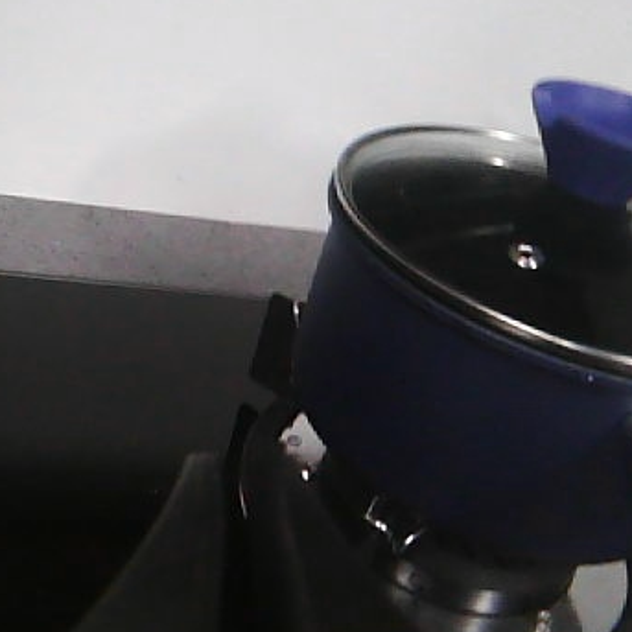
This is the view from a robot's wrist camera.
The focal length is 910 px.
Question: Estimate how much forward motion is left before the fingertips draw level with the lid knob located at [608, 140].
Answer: About 177 millimeters.

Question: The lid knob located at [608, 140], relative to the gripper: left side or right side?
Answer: Right, judging by the image.

